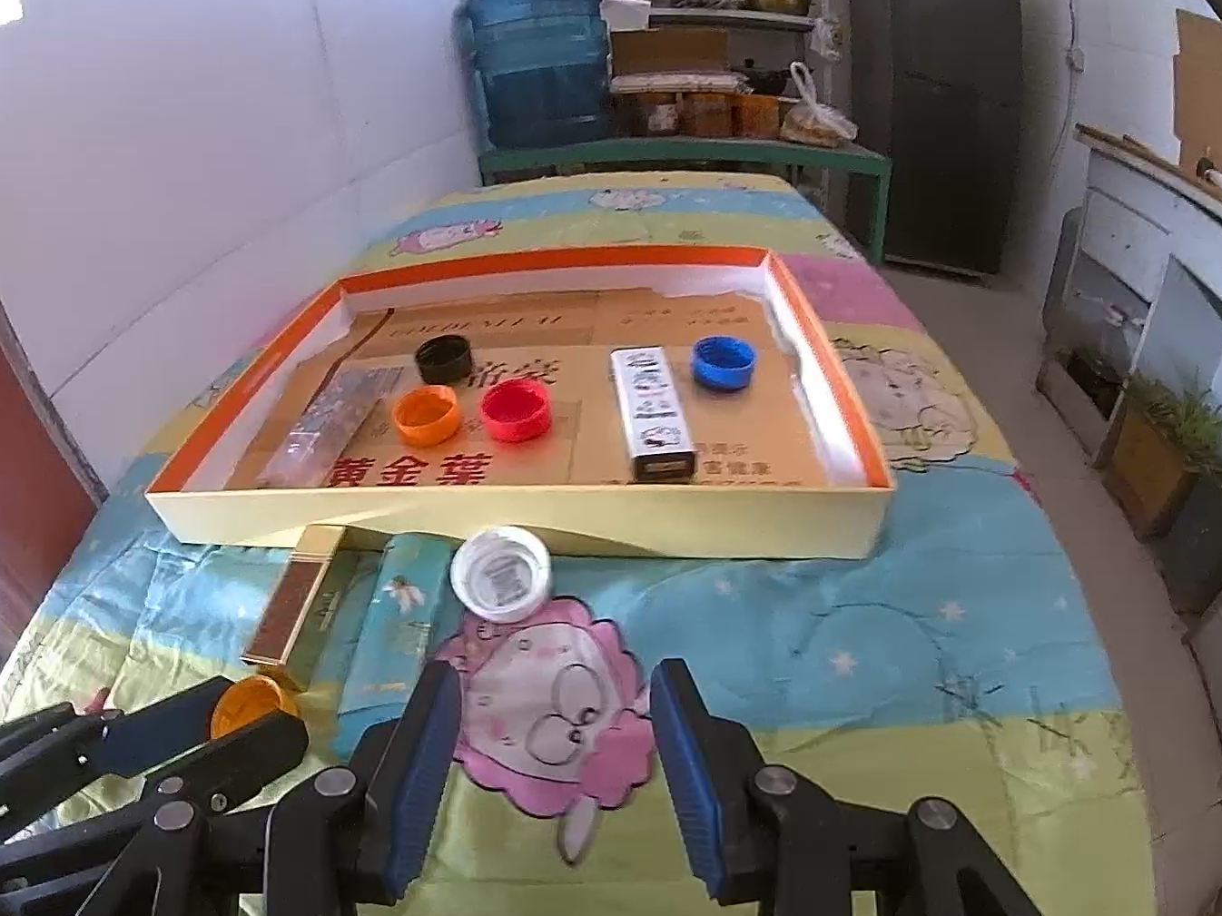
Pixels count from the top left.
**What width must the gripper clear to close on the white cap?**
The white cap: about 3 centimetres.

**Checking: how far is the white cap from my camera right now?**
It's roughly 18 centimetres from the lens.

